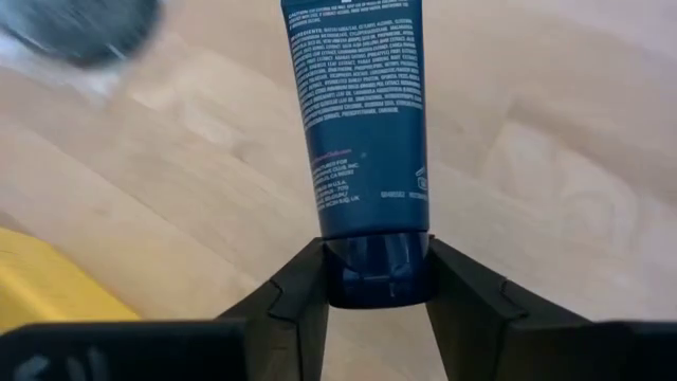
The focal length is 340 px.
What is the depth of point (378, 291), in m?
0.087
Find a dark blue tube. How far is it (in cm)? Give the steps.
Location: (355, 37)
Edge pixels: (309, 155), (426, 149)
Size in pixels = √((426 - 309)² + (155 - 149)²) = 117 px
Physical size ≈ 3.1 cm
Depth = focal length × physical size / size in pixels = 340 × 3.1 / 117 = 9.0 cm
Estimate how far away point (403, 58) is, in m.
0.088
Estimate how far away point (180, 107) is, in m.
0.204
